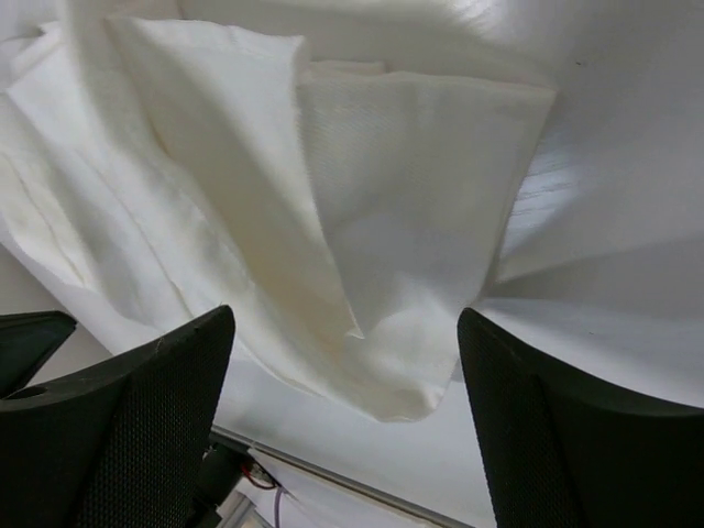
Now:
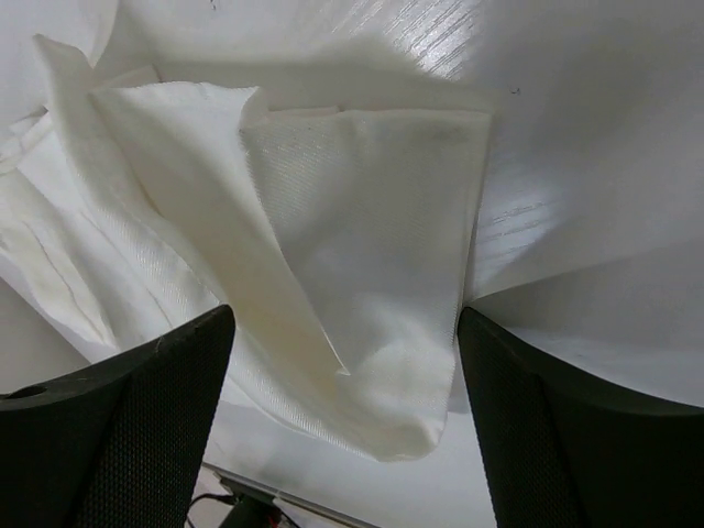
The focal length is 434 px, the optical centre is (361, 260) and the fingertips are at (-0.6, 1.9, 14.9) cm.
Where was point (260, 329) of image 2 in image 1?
[272, 286]
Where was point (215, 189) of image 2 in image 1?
[231, 138]
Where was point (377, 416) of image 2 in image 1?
[381, 378]
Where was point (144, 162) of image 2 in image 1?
[157, 101]
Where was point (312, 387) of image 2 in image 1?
[317, 346]
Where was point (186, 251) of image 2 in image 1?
[200, 200]
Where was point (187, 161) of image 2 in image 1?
[203, 105]
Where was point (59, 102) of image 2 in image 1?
[76, 25]
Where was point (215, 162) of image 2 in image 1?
[233, 110]
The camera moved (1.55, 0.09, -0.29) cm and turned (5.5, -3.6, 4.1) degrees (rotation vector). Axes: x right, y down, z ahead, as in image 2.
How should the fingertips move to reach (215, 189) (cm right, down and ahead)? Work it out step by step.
In image 1: (231, 138)
Lens distortion: small
Corrected for the turn = (231, 138) rotated by (-5.5, 3.6, -4.1) degrees = (256, 192)
Parallax in x = 256 − 215 = 41 px
Pixels from centre = 256 − 361 = -105 px
Depth = (focal length × move right − pixels from centre × move ahead) / parallax = (434 × 1.55 − (-105) × (-0.29)) / 41 = (672.7 − 30.45) / 41 = 642.25 / 41 = 15.7 cm
Right of the camera = (x − centre x) × depth / focal length = (215 − 361) × 15.7 / 434 = -5.3 cm
Down from the camera = (y − centre y) × depth / focal length = (189 − 260) × 15.7 / 434 = -2.6 cm
Offset = (right, down, depth) − fingertips = (-5.3, -2.6, 15.7) − (-0.6, 1.9, 14.9) = (-4.7, -4.5, 0.8) cm
Would the fingertips close on that exact spot? no
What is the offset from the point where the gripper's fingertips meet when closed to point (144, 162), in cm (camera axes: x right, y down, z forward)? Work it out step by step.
In image 1: (157, 101)
Lens distortion: small
Corrected for the turn = (157, 101) rotated by (-5.5, 3.6, -4.1) degrees = (186, 163)
Parallax in x = 186 − 144 = 42 px
Pixels from centre = 186 − 361 = -175 px
Depth = (focal length × move right − pixels from centre × move ahead) / parallax = (434 × 1.55 − (-175) × (-0.29)) / 42 = (672.7 − 50.75) / 42 = 621.95 / 42 = 14.8 cm
Right of the camera = (x − centre x) × depth / focal length = (144 − 361) × 14.8 / 434 = -7.4 cm
Down from the camera = (y − centre y) × depth / focal length = (162 − 260) × 14.8 / 434 = -3.3 cm
Offset = (right, down, depth) − fingertips = (-7.4, -3.3, 14.8) − (-0.6, 1.9, 14.9) = (-6.8, -5.2, -0.1) cm
Would the fingertips close on that exact spot? no
